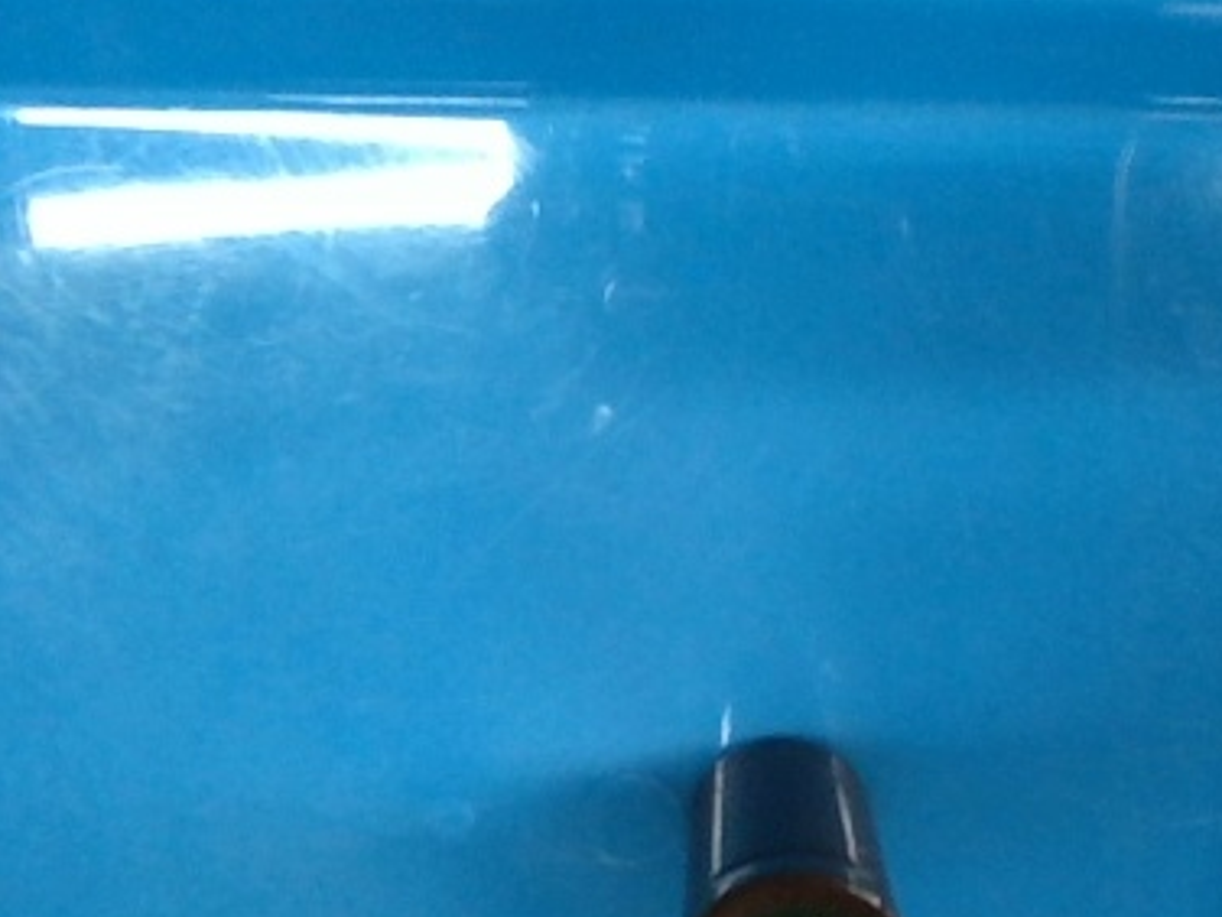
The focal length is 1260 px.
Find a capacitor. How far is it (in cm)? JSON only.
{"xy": [794, 908], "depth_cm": 15.5}
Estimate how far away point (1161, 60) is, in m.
0.162
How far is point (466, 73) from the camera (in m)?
0.166
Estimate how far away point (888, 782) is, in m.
0.203
